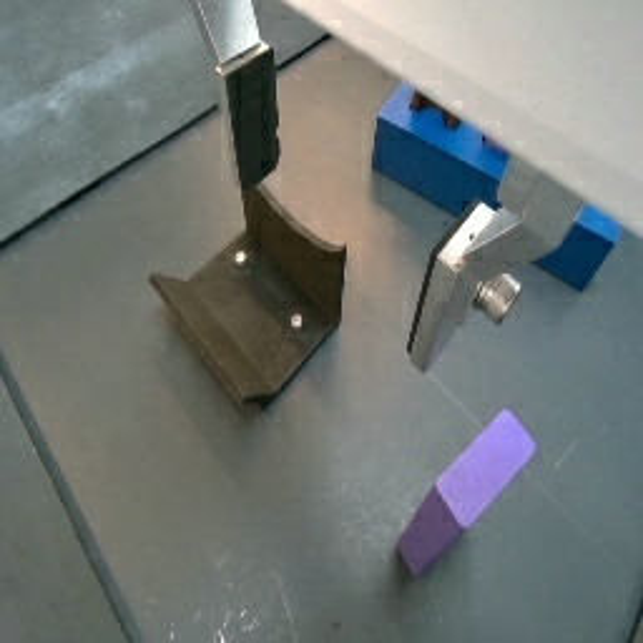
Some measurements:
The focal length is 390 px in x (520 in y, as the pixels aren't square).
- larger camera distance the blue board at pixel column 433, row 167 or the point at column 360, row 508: The blue board at pixel column 433, row 167.
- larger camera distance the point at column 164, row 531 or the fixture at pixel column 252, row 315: The fixture at pixel column 252, row 315.
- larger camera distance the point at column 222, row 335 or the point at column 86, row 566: The point at column 222, row 335.
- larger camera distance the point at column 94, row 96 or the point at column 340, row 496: The point at column 94, row 96.
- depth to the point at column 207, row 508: 27.4 centimetres.
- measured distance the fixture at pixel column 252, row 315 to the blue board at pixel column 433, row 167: 20.9 centimetres.
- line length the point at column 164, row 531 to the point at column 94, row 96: 34.2 centimetres.
